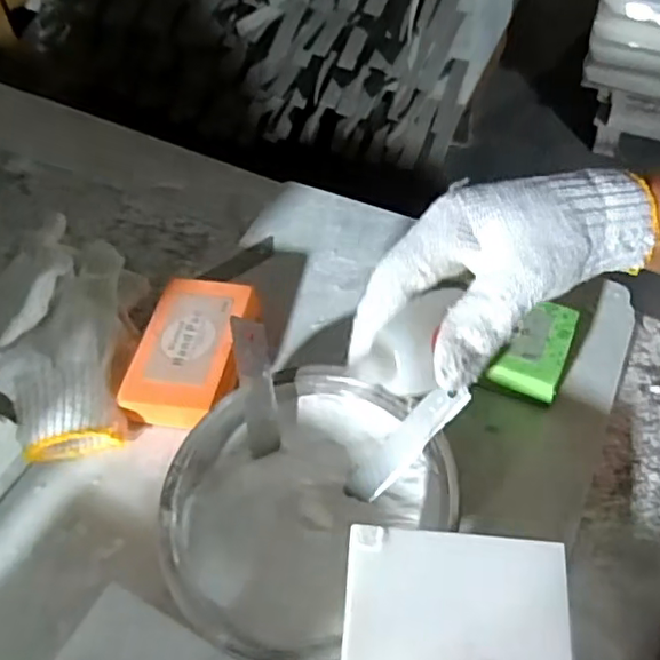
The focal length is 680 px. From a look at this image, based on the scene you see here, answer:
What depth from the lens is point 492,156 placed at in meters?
1.864

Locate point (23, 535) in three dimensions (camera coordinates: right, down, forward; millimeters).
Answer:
(-168, 112, 407)

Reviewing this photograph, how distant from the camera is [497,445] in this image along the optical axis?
408 mm

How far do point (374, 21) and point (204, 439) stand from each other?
3.969 feet

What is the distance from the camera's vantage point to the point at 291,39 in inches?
58.18

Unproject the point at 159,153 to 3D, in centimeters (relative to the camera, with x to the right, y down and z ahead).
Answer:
(-15.0, -15.7, 60.4)

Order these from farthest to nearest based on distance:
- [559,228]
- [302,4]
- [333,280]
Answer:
[302,4] → [333,280] → [559,228]

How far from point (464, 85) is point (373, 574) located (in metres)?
1.425

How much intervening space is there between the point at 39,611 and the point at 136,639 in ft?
0.237

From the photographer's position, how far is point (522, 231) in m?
0.296

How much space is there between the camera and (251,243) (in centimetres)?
51.2

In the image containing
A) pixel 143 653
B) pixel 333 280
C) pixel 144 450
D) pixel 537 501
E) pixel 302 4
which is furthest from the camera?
pixel 302 4

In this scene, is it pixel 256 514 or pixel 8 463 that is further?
pixel 8 463

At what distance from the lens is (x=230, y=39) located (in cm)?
153.8

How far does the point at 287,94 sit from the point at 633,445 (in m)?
1.372

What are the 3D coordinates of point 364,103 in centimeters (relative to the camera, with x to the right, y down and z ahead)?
(7.9, -52.1, 151.3)

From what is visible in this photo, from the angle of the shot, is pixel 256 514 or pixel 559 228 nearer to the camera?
pixel 559 228

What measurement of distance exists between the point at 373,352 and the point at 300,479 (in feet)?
0.377

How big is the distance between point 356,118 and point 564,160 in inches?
27.00

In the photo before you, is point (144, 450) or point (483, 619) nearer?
point (483, 619)

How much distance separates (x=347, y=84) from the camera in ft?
4.892

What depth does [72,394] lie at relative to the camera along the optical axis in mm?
412

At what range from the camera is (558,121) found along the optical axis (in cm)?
179.3
